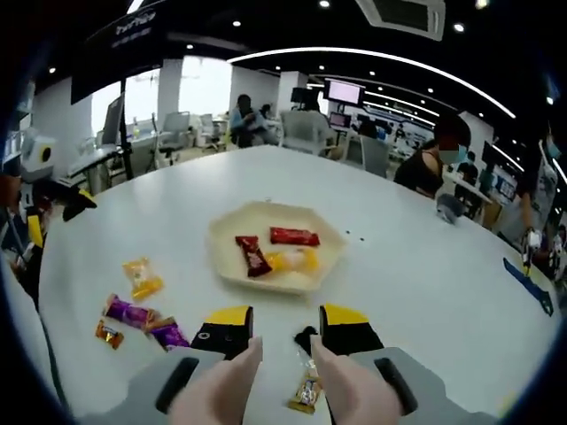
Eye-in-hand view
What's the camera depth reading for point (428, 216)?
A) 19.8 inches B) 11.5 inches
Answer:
A
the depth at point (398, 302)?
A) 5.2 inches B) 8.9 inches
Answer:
B
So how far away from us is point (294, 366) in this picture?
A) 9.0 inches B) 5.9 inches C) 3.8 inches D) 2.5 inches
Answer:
B
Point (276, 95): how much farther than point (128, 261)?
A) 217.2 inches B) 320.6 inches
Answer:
A
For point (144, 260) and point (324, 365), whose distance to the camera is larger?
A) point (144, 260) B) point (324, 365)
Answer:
A
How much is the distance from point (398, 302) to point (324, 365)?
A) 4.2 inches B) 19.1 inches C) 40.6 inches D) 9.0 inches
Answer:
D
